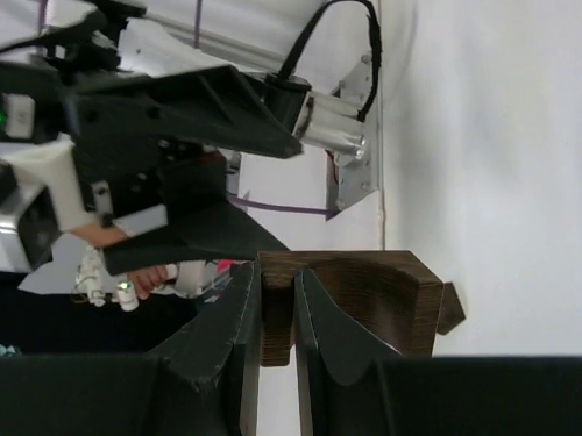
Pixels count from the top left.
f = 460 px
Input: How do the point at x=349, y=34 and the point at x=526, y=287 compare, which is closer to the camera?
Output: The point at x=526, y=287
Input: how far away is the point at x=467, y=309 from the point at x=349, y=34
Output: About 44.8 cm
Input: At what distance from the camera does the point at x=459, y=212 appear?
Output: About 39.4 cm
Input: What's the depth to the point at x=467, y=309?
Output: About 36.6 cm
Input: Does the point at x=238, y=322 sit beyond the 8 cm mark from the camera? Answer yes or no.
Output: Yes
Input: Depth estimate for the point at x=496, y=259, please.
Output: About 34.8 cm
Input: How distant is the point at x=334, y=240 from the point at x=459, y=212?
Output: About 21.6 cm
